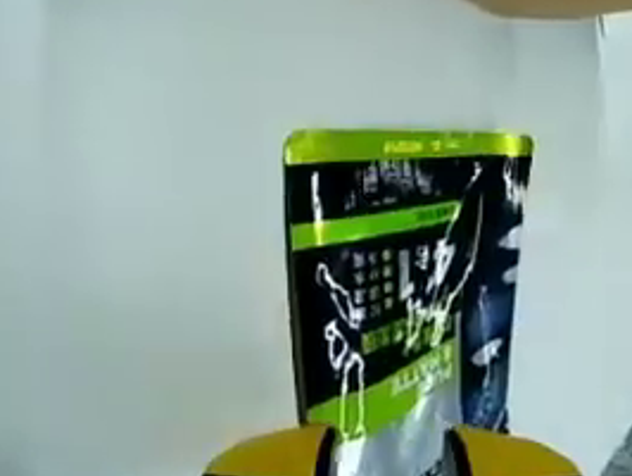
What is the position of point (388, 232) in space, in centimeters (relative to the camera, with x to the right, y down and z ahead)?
(2.3, -0.2, 16.0)

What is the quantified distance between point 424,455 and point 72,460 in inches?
5.61

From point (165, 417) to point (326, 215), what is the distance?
0.070 metres

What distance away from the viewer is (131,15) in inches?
3.79

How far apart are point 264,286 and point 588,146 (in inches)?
9.92

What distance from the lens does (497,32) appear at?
0.637 feet

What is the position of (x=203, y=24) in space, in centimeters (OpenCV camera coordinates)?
(-2.7, -4.9, 10.8)

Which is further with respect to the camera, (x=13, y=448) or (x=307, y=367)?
(x=307, y=367)

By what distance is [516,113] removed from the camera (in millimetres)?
212

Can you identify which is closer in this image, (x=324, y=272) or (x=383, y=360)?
(x=324, y=272)

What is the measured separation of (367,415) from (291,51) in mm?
119

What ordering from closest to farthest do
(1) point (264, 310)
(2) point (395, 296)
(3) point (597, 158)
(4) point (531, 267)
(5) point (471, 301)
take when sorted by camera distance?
1. (1) point (264, 310)
2. (2) point (395, 296)
3. (5) point (471, 301)
4. (4) point (531, 267)
5. (3) point (597, 158)

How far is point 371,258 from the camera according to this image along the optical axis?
156mm

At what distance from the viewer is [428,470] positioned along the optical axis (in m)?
0.195

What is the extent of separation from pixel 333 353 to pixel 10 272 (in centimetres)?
9.6

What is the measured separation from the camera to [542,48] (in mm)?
227

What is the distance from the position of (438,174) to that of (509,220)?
2.36 inches

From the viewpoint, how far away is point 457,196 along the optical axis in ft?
0.600

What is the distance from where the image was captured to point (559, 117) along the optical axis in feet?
0.814

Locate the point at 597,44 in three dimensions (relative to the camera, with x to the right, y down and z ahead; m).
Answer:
(0.194, -0.134, 0.289)

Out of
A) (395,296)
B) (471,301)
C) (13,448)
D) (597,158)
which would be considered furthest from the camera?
(597,158)

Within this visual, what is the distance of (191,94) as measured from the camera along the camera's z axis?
0.109 metres

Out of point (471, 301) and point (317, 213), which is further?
point (471, 301)
